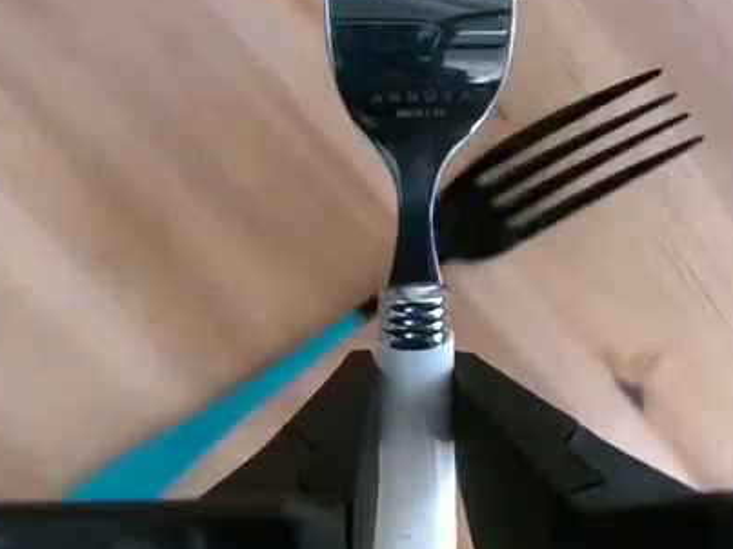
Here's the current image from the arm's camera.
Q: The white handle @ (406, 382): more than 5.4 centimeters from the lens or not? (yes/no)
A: yes
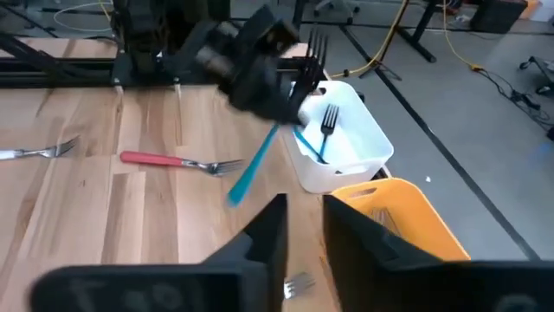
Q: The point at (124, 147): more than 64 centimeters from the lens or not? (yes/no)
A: no
